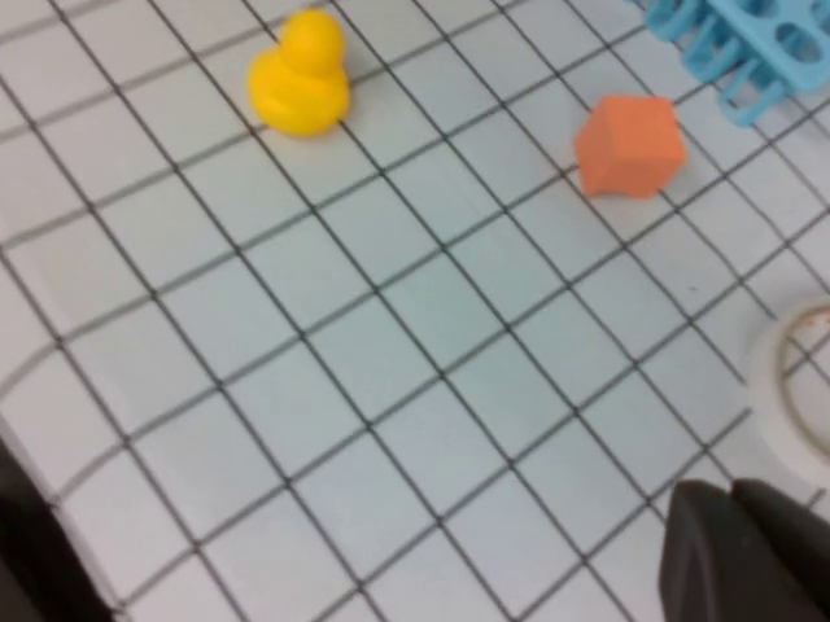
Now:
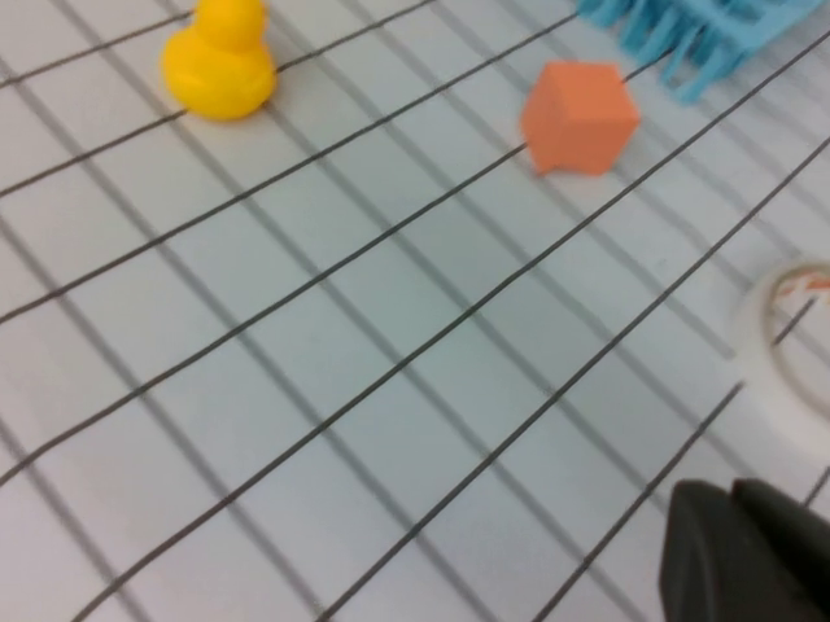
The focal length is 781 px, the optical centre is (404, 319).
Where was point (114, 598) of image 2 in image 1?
[195, 558]
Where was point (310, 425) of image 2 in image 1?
[359, 422]
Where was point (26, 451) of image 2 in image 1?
[127, 432]
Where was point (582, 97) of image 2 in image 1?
[633, 130]
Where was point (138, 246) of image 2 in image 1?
[223, 253]
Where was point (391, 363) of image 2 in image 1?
[433, 371]
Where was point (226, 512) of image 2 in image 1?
[286, 494]
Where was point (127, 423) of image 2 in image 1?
[210, 415]
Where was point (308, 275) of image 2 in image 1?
[367, 286]
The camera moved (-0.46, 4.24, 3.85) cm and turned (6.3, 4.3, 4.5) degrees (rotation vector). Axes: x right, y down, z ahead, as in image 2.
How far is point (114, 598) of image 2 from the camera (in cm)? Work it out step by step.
Same point in image 1: (195, 558)
Lens distortion: small
With the camera's turn undone = (195, 558) rotated by (-6.3, -4.3, -4.5) degrees = (145, 682)
Parallax in y = 682 - 598 = 84 px
Pixels from centre = 682 - 319 = 363 px
Depth = (focal length * move down - pixels from centre * move ahead) / parallax = (781 * 4.24 - 363 * 3.85) / 84 = (3311.44 - 1397.55) / 84 = 1913.89 / 84 = 22.8 cm
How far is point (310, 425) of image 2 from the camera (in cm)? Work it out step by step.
Same point in image 1: (359, 422)
Lens distortion: small
With the camera's turn undone = (359, 422) rotated by (-6.3, -4.3, -4.5) degrees = (310, 518)
Parallax in y = 518 - 425 = 93 px
Pixels from centre = 518 - 319 = 199 px
Depth = (focal length * move down - pixels from centre * move ahead) / parallax = (781 * 4.24 - 199 * 3.85) / 93 = (3311.44 - 766.15) / 93 = 2545.29 / 93 = 27.4 cm
